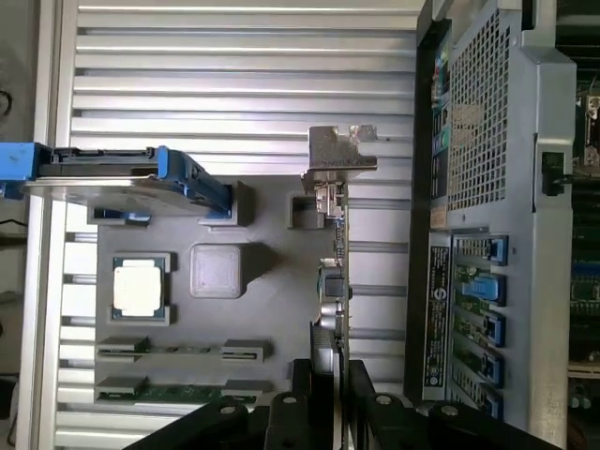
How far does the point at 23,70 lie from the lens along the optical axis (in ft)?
3.603

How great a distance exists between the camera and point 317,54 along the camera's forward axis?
346 millimetres

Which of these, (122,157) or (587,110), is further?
(587,110)

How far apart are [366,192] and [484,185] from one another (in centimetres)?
13.3

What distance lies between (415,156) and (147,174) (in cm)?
22.4

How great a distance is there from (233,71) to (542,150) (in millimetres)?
277

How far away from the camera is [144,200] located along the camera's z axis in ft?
0.787

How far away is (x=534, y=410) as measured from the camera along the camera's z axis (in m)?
0.159

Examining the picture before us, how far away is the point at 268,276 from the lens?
33.4cm

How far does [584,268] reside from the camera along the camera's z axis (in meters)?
0.305

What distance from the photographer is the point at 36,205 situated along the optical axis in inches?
13.81

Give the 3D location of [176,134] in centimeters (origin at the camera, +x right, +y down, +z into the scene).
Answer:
(-11.6, -9.0, 35.0)

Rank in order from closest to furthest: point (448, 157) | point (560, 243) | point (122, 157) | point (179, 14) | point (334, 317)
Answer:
1. point (334, 317)
2. point (560, 243)
3. point (122, 157)
4. point (448, 157)
5. point (179, 14)

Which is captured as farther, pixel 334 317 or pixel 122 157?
pixel 122 157

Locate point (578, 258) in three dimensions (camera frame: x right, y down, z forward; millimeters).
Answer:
(234, 24, 305)

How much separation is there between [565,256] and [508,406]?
7.7cm

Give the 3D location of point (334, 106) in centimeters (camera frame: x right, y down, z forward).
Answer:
(3.3, -11.5, 34.4)

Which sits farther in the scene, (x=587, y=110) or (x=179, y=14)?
(x=179, y=14)

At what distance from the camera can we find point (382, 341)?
334 millimetres

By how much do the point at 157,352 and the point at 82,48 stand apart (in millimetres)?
299

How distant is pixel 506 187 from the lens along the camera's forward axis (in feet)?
0.621

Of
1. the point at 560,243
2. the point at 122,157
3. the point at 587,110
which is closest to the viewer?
the point at 560,243

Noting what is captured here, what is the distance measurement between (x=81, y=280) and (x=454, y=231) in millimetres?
333
